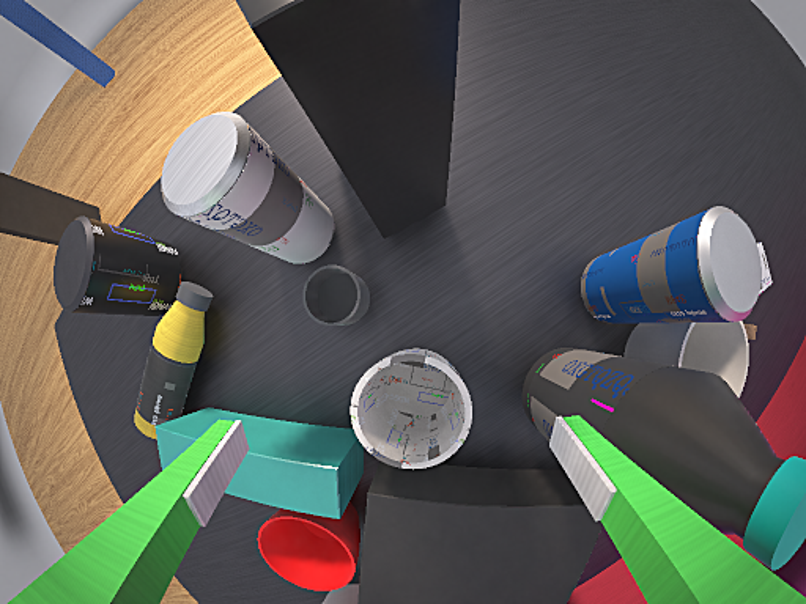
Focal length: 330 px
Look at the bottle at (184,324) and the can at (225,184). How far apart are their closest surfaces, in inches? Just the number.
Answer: 2.6
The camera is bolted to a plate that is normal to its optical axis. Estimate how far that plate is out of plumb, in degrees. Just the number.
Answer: 84
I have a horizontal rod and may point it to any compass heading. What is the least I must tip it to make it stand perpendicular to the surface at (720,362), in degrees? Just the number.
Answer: 6
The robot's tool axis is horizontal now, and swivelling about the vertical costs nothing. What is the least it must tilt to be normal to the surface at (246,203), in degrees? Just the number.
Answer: 0
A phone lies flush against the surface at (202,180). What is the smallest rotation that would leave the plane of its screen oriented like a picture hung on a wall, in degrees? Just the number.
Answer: 90
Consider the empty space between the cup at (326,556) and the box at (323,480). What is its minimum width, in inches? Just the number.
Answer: 0.5
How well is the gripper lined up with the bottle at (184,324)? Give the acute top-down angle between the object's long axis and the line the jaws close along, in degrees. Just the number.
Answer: 62
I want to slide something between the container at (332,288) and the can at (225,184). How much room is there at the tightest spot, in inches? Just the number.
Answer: 0.7
